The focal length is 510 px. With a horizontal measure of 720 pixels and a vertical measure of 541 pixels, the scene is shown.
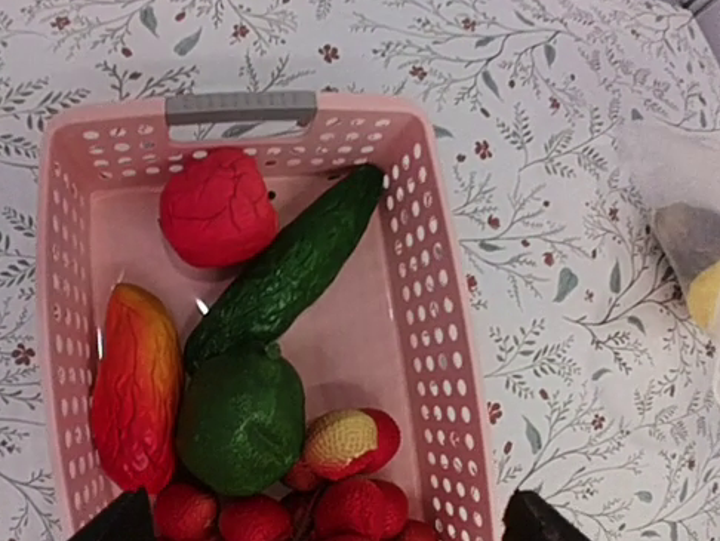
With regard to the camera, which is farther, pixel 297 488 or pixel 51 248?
pixel 297 488

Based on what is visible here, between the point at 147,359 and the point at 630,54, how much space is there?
1.875 ft

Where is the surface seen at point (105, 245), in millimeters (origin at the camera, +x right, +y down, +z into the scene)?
(-156, -15, 283)

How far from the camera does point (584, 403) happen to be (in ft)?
1.188

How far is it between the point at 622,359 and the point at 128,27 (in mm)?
475

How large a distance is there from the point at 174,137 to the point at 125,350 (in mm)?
118

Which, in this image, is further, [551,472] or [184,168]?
[551,472]

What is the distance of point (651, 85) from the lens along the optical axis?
488 mm

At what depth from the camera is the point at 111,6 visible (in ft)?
1.054

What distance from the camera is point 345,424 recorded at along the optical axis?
237mm

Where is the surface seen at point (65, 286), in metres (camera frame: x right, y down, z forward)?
(-0.149, 0.009, 0.226)

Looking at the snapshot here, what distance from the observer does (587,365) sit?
0.371 metres

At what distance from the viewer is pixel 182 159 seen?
279mm

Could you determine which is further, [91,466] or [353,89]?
[353,89]

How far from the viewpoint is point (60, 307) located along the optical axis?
0.694 ft

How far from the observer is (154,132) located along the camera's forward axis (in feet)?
0.799

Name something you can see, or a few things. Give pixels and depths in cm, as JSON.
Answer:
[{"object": "pepper", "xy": [135, 383], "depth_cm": 23.2}]

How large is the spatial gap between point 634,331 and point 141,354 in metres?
0.384
